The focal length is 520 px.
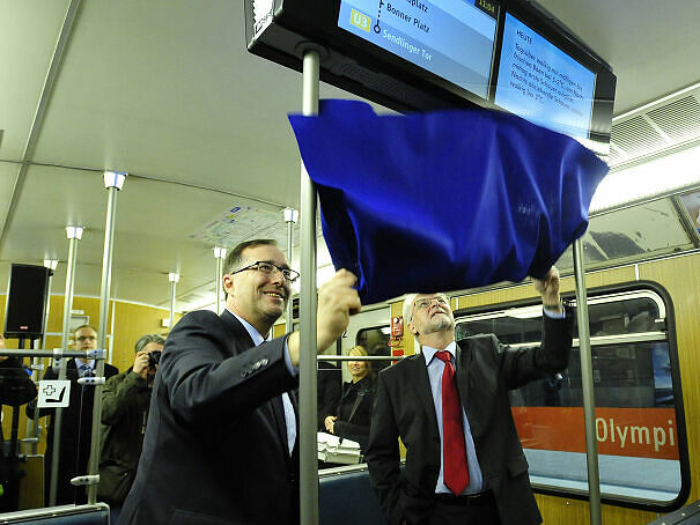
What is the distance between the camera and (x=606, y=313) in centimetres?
344

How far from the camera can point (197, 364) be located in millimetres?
1394

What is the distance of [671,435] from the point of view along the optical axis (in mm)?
2995

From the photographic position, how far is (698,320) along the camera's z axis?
292 centimetres

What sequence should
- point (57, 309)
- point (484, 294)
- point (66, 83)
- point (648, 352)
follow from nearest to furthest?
point (66, 83) < point (648, 352) < point (484, 294) < point (57, 309)

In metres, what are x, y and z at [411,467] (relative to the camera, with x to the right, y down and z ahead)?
(0.30, 1.00, 2.48)

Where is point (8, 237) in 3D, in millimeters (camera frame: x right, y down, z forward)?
(-3015, -204, 5181)

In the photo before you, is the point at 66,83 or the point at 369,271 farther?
the point at 66,83

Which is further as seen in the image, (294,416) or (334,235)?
(294,416)

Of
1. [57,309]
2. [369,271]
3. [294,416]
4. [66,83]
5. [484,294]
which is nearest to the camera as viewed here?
[369,271]

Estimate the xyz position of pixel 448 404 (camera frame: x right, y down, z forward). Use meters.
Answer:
(0.51, 0.73, 2.60)

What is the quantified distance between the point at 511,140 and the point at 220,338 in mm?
1022

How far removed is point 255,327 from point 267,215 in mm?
2411

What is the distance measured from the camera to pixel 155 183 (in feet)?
11.9

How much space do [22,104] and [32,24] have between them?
2.32 ft

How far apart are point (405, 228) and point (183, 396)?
2.21 feet

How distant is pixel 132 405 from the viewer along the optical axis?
12.9ft

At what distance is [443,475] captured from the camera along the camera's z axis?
239 centimetres

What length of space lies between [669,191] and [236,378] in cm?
273

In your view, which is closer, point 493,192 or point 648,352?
point 493,192

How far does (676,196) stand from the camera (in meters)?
2.82

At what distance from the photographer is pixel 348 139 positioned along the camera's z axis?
1.09 m

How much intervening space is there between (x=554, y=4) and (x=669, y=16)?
17.6 inches
